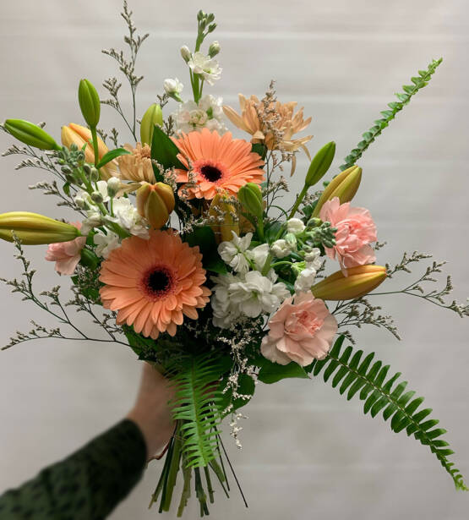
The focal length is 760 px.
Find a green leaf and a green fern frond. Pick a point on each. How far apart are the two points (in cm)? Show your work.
Green leaf: at (390, 113), depth ≈ 72.8 cm
Green fern frond: at (197, 409), depth ≈ 65.9 cm
Difference in the image plane ≈ 32.5 cm
Depth difference = 72.8 - 65.9 = 6.9 cm
Distance = sqrt(difference in the image plane^2 + depth difference^2) = sqrt(32.5^2 + 6.9^2) = 33.2 cm
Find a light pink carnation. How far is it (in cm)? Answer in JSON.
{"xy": [350, 233], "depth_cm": 65.9}
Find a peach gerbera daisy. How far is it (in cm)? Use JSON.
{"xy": [154, 282], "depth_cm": 66.6}
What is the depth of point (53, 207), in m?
0.946
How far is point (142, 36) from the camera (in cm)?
93.6
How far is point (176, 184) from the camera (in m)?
0.653
